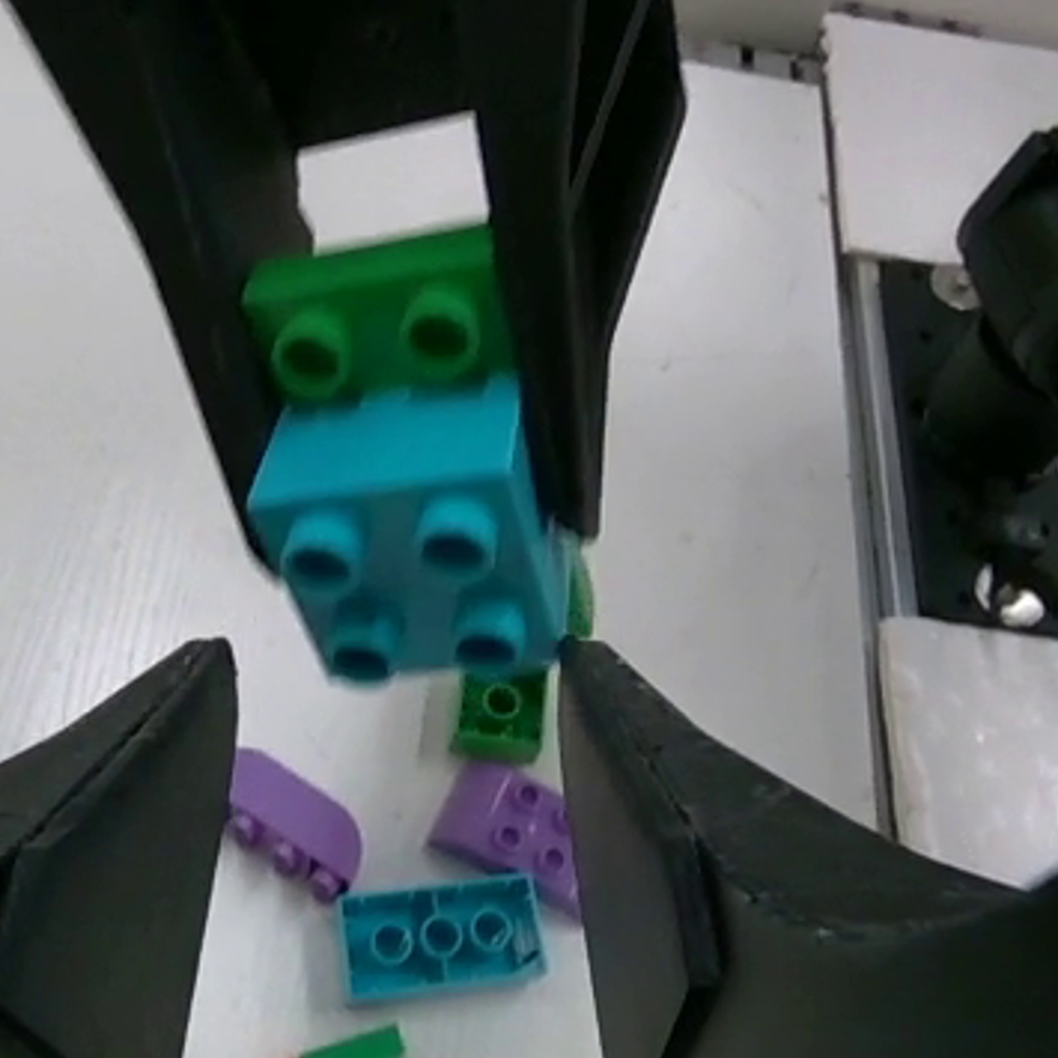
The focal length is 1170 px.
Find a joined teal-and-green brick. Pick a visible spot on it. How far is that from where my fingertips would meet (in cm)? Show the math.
Where the fingertips would meet: at (386, 665), depth ≈ 14.9 cm
Joined teal-and-green brick: at (400, 311), depth ≈ 13.7 cm
Forward = object depth − fingertip depth = 13.7 − 14.9 = -1.2 cm
Right of the fingertips ≈ 0.2 cm
Down from the fingertips ≈ -4.3 cm
Total distance = √(forward² + right² + down²) = √((-1.2)² + 0.2² + (-4.3)²) = 4.5 cm
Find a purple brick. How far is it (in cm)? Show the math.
Position in the image: (287, 818)
Edges: (269, 854), (315, 788)
Size in pixels = √((315 − 269)² + (854 − 788)²) = 80 px
Real size ≈ 2.6 cm
Depth = focal length × real size / size in pixels = 1170 × 2.6 / 80 = 38.0 cm
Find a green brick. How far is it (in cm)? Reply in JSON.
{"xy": [499, 713], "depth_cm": 42.2}
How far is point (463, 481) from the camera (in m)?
0.128
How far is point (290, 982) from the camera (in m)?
0.377
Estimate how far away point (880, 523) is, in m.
0.496
